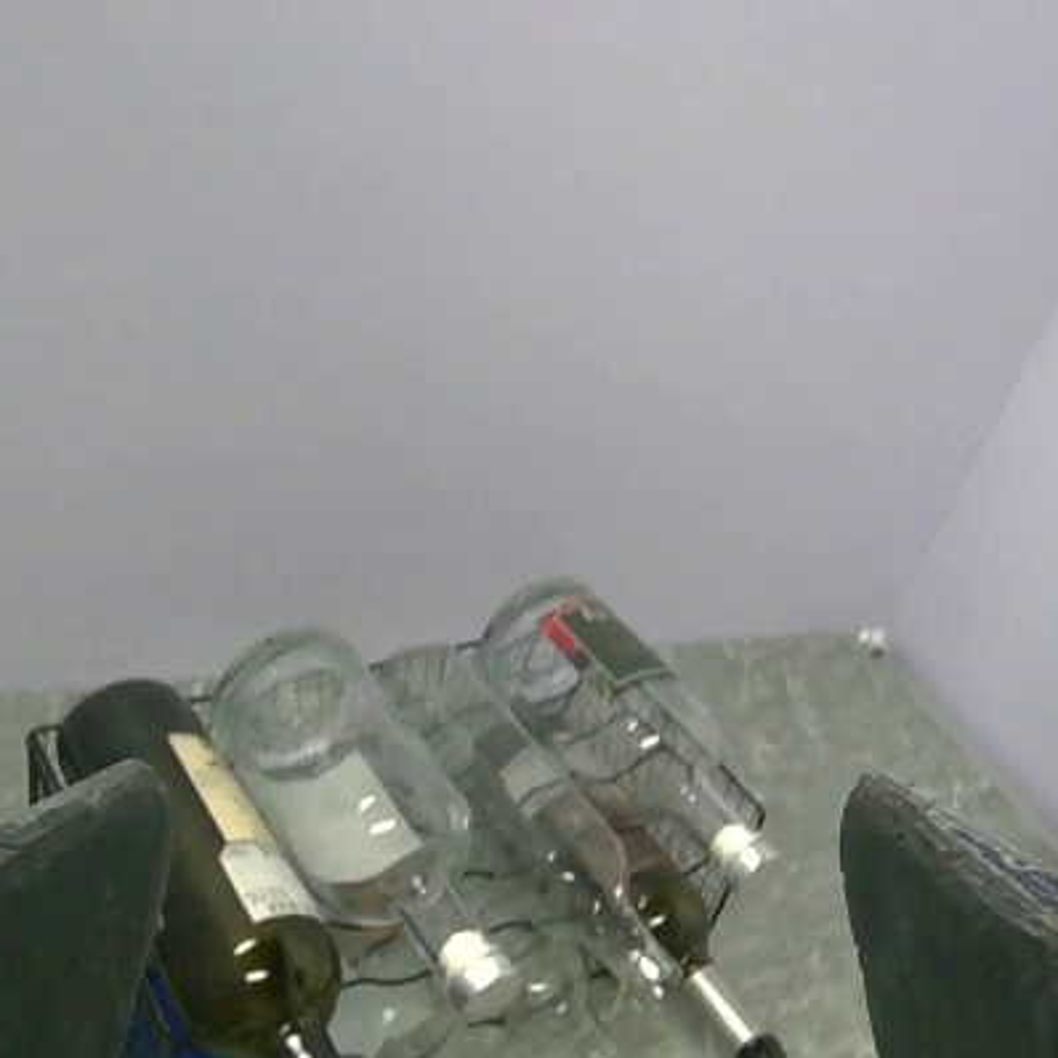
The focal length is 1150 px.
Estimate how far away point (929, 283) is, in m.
0.938
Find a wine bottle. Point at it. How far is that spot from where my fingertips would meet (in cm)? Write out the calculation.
Where the fingertips would meet: at (502, 780), depth: about 14.9 cm
Wine bottle: at (243, 945), depth: about 49.1 cm
Forward = object depth - fingertip depth = 49.1 - 14.9 = 34.2 cm
Right of the fingertips: about -12.5 cm
Down from the fingertips: about 11.1 cm
Straight-line distance = sqrt(forward^2 + right^2 + down^2) = sqrt(34.2^2 + (-12.5)^2 + 11.1^2) = 38.1 cm
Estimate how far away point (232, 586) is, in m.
0.848
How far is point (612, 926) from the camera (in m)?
0.599
